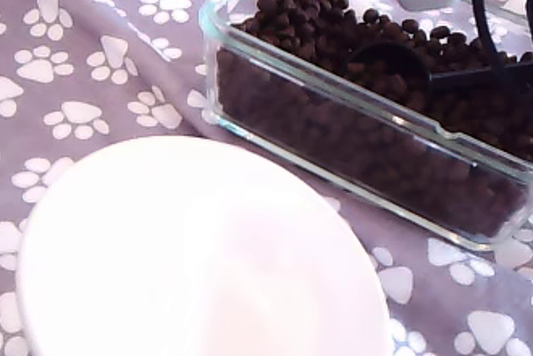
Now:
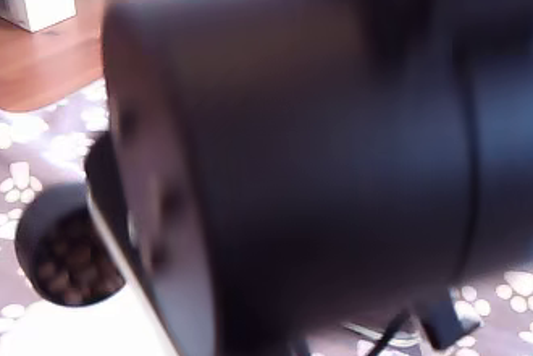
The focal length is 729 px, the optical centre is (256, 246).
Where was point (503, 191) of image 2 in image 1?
moved
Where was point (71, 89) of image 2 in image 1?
out of view
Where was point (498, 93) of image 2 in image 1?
out of view
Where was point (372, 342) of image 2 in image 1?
[444, 241]
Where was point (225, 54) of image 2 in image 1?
out of view
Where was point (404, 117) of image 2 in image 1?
out of view
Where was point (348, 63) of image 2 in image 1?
out of view
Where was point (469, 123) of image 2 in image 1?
out of view
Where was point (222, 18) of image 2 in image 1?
out of view
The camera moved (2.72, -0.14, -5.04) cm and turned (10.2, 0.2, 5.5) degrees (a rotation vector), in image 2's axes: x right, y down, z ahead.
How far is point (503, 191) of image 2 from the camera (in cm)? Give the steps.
Match in image 1: it moved, so can't triangulate
Depth by eye ≈ 10.9 cm
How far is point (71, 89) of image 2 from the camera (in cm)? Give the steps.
Match in image 1: out of view, so can't triangulate
Depth by eye ≈ 60.2 cm
